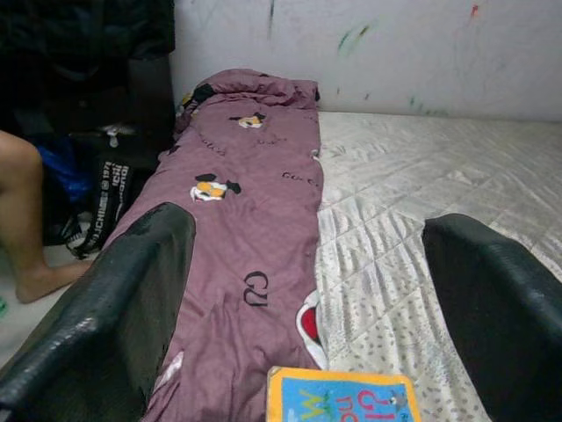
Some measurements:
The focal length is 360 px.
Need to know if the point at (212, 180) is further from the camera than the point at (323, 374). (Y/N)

Y.

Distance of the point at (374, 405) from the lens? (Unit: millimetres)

428

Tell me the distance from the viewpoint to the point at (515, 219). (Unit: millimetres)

802

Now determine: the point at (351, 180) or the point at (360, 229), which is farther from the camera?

point at (351, 180)

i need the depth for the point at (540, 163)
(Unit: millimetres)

1067

